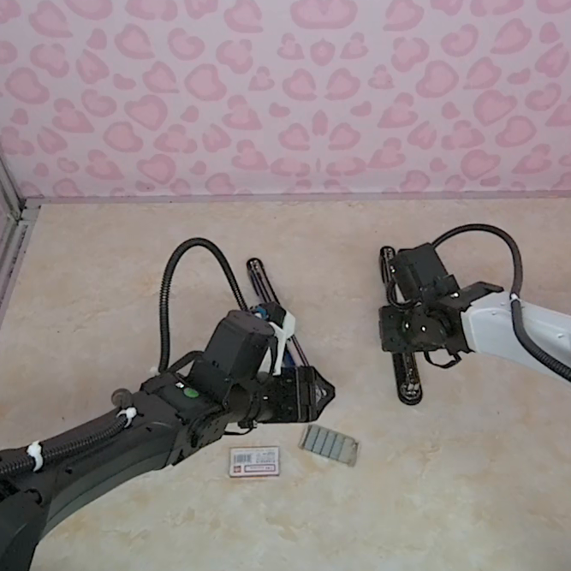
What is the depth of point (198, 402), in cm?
63.4
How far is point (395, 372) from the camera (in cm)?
98.9
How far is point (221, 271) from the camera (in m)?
0.782
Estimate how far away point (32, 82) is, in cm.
105.8
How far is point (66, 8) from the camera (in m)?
0.968
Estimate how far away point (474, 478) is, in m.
0.890
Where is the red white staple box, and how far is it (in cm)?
(244, 461), 88.8 cm
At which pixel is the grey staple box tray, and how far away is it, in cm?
(330, 443), 91.8 cm
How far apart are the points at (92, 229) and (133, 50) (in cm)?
34.7
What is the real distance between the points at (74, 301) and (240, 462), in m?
0.410
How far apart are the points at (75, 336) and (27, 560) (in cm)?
61.6
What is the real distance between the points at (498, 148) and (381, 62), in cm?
30.1
